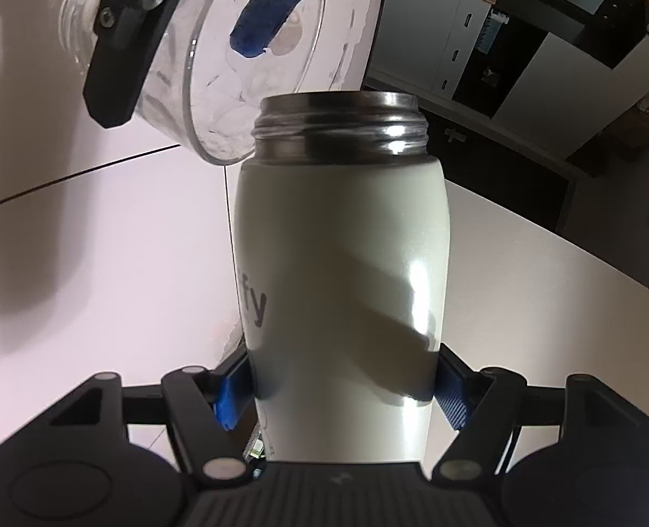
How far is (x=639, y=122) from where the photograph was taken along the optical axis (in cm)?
190.3

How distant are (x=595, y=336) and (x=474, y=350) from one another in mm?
552

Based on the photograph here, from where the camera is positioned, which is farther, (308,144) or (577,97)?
(577,97)

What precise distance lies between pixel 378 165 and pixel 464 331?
141.1cm

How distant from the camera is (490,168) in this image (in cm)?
294.8

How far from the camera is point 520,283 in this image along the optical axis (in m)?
1.390

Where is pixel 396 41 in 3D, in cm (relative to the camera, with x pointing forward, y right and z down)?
(241.5, 47.8, -149.5)

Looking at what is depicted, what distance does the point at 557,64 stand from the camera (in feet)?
6.359

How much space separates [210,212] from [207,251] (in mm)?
37

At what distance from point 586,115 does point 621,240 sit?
0.885m

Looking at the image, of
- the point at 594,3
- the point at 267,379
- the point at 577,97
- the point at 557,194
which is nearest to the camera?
the point at 267,379

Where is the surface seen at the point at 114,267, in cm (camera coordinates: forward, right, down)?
(20.9, -12.0, 0.3)

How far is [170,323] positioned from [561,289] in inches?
58.88

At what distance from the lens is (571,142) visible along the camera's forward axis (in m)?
2.548

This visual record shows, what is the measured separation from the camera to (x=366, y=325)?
95 mm

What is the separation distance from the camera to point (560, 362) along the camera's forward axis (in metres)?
1.351

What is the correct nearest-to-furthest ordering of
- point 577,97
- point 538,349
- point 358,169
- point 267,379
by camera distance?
point 358,169
point 267,379
point 538,349
point 577,97

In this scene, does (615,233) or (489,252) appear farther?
(615,233)

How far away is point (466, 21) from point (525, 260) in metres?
1.523

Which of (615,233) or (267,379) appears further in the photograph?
(615,233)

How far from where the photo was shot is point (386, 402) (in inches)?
4.12

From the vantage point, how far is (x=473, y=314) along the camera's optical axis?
4.551 feet

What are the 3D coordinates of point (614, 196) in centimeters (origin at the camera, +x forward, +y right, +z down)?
(242.9, 215.4, -48.9)
